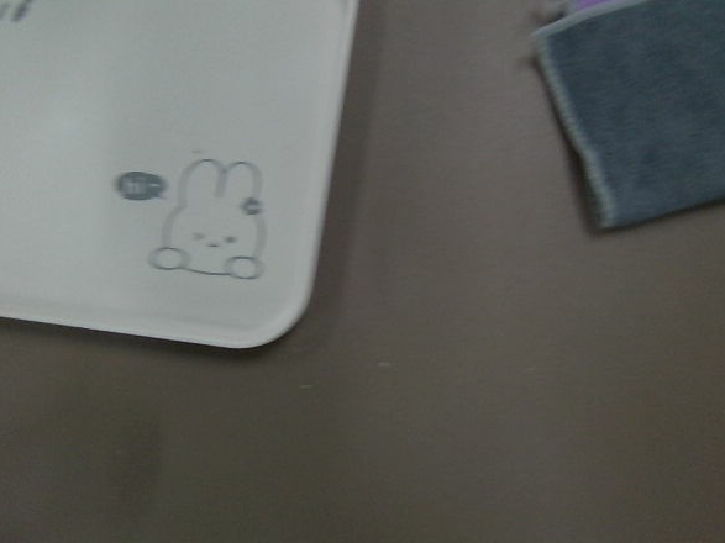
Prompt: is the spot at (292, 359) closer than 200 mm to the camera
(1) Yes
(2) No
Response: 2

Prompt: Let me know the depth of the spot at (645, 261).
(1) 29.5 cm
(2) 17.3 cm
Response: 1

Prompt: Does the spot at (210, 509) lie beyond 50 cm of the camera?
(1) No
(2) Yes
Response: 1

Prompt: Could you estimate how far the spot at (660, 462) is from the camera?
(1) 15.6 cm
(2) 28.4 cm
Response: 2

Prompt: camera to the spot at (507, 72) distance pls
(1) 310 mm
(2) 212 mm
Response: 1

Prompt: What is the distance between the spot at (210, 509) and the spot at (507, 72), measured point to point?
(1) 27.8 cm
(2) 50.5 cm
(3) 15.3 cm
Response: 1

